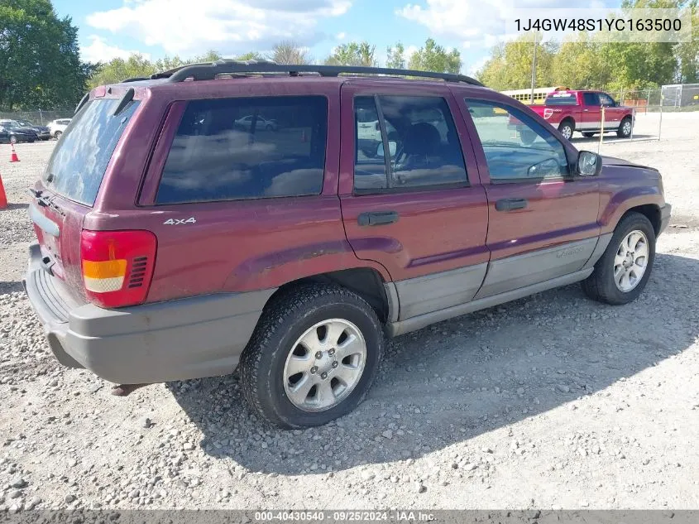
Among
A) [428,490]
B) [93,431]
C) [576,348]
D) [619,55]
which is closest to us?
[428,490]

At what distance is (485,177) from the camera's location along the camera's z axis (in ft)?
11.8

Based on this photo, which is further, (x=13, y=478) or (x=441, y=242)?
(x=441, y=242)

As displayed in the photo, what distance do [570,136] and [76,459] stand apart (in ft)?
72.5

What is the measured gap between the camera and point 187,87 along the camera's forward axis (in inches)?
106

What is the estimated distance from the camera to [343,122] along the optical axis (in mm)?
3047

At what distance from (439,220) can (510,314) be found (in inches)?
64.8

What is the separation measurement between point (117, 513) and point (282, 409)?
0.90 m

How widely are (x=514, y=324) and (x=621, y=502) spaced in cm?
197

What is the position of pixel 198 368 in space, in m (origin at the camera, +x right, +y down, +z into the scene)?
(-0.74, 0.53, 2.75)

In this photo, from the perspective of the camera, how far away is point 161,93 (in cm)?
263

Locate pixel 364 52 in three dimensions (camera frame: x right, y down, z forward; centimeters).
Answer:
(203, -2857, 7619)

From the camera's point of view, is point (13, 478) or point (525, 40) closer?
point (13, 478)

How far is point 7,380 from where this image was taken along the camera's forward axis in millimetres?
3658

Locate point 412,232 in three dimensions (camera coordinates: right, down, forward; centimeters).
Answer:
(37, -17, 325)

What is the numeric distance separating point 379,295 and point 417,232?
1.47 feet

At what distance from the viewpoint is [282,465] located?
9.37 ft

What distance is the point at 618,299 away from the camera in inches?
184

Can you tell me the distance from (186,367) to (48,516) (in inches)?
34.2

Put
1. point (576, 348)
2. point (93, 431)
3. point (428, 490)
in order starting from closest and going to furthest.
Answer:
1. point (428, 490)
2. point (93, 431)
3. point (576, 348)

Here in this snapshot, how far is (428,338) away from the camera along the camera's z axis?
4.23 meters

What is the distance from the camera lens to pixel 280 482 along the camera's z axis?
2.73 m

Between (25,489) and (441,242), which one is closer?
(25,489)
